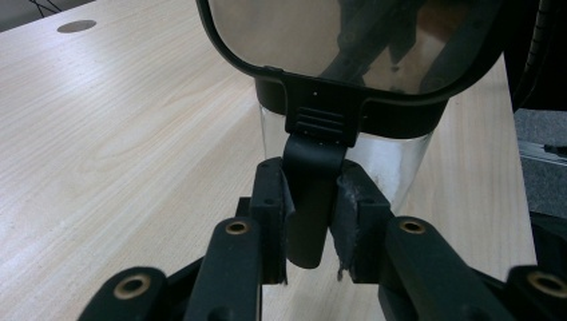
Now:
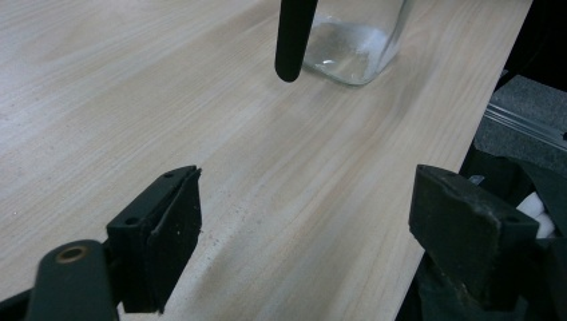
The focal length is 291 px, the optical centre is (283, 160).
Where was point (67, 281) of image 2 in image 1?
on the gripper
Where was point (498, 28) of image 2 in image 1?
[489, 104]
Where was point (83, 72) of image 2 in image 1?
[19, 294]
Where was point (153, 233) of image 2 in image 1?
on the gripper
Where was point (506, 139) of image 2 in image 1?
hidden
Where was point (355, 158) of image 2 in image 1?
out of view
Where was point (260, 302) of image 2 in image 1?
out of view
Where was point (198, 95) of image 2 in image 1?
hidden
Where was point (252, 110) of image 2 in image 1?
hidden
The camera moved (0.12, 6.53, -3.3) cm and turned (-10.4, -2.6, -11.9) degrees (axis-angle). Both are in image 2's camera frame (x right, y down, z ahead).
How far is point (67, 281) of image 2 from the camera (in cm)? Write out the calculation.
Match in image 1: it moves with the camera, so can't triangulate
Depth by eye ≈ 5.2 cm
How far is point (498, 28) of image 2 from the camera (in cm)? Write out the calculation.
Match in image 1: (489, 104)
Lens distortion: small
Corrected for the turn = (489, 104) rotated by (10.4, 2.6, 11.9) degrees = (532, 94)
Disparity in y = 94 - 28 = 66 px
Pixels from centre = 94 - 160 = -66 px
Depth = (focal length * move down - pixels from centre * move ahead) / disparity = (291 * 6.53 - (-66) * (-3.3)) / 66 = (1900.23 - 217.8) / 66 = 1682.43 / 66 = 25.5 cm
